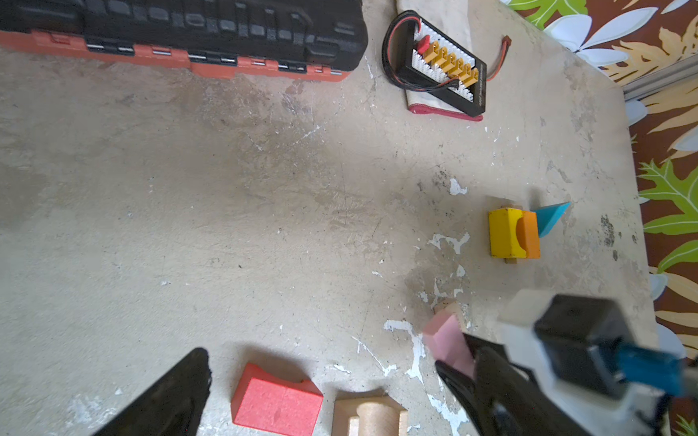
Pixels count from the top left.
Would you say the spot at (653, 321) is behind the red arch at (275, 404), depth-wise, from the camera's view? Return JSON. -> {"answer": true}
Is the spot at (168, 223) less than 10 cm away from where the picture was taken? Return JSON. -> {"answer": false}
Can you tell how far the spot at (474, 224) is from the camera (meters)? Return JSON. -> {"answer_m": 0.355}
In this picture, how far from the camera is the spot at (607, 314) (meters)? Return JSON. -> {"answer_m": 0.126}
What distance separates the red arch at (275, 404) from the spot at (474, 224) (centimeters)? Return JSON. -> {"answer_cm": 29.4}
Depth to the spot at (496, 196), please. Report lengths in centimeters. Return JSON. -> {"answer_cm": 38.1}
